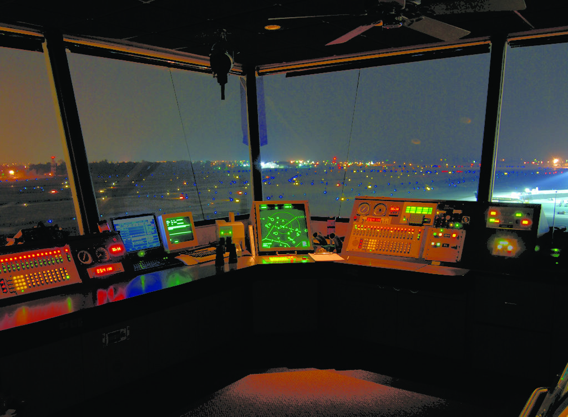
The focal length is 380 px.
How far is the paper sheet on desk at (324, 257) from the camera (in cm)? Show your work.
Edge pixels: (310, 256), (342, 257)
Actual span ≈ 27.9 cm
Span in pixels = √((342 − 310)² + (257 − 256)²) = 32 px
Distance from the camera = focal length × actual span / span in pixels = 380 × 27.9 / 32 = 331.3 cm
